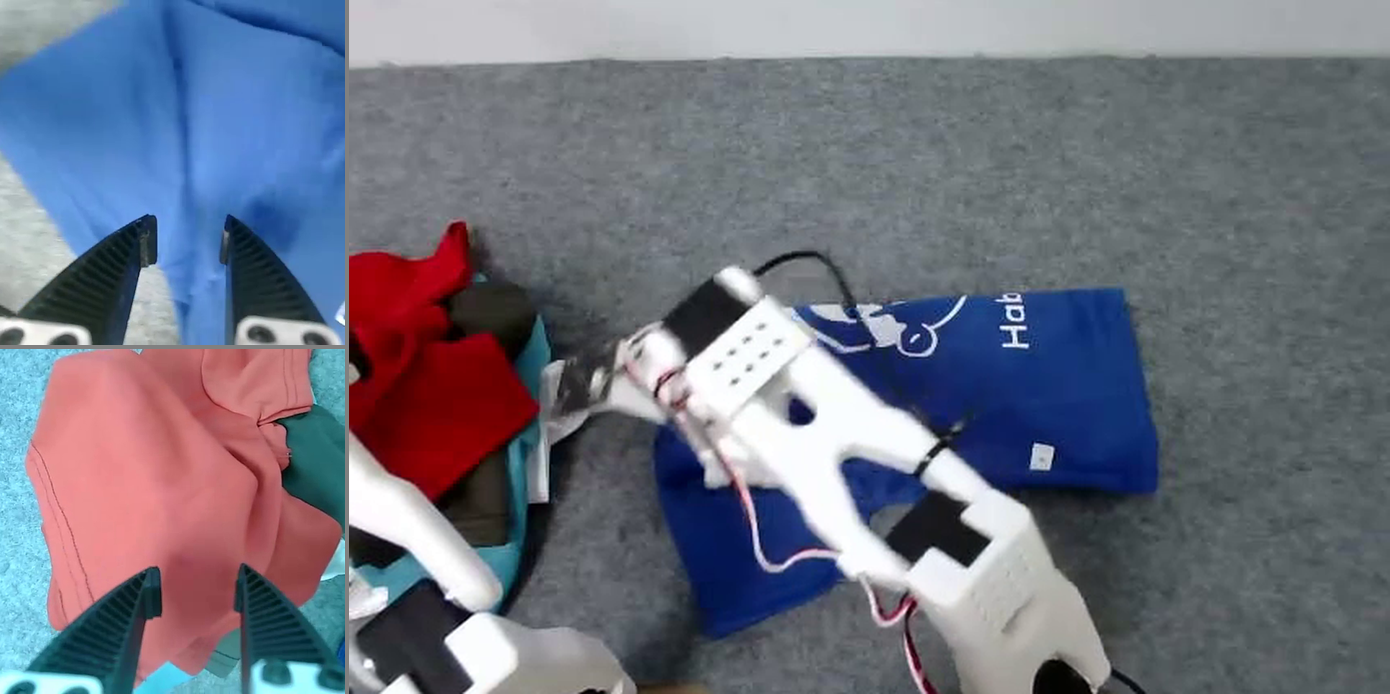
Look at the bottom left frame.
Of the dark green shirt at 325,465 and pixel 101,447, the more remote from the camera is the dark green shirt at 325,465.
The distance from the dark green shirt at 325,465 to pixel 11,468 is 23.5 centimetres.
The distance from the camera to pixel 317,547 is 16.9 centimetres.
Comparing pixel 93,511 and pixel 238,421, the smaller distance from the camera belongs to pixel 93,511.
